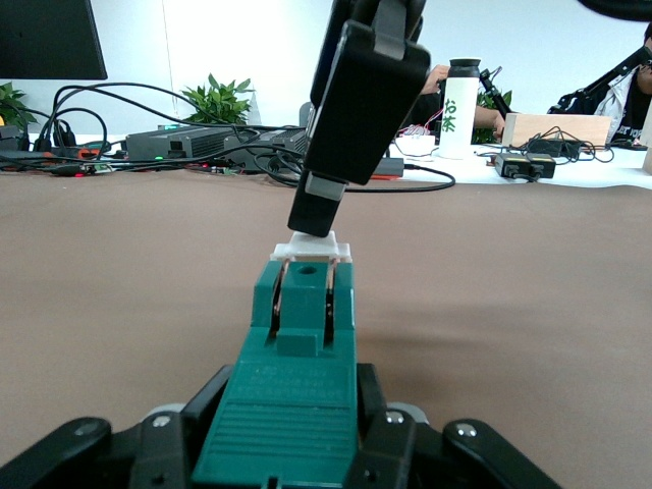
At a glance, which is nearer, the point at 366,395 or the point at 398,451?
the point at 398,451

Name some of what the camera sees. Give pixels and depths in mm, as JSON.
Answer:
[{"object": "load switch", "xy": [305, 387], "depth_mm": 131}, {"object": "white lever", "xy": [311, 243], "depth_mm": 205}]

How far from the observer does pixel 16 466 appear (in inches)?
3.75

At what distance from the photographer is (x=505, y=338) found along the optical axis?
0.215 m

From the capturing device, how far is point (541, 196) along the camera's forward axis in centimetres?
53.4

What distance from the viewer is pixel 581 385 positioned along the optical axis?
0.592ft

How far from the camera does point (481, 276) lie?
290 millimetres

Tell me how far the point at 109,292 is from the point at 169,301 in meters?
0.044

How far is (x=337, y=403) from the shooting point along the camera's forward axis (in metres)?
0.125

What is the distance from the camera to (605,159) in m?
0.947

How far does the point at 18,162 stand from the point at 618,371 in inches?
32.11

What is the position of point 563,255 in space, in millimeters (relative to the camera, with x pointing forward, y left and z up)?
(332, -199, -5)

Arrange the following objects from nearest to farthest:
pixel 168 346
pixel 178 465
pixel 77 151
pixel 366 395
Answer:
pixel 178 465 → pixel 366 395 → pixel 168 346 → pixel 77 151

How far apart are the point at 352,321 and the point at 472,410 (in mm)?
64

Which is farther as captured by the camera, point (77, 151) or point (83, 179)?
point (77, 151)

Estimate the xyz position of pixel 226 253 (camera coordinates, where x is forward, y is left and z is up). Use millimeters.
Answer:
(326, 84, -3)

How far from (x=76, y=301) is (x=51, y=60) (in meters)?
0.703

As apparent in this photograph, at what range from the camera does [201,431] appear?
0.383ft
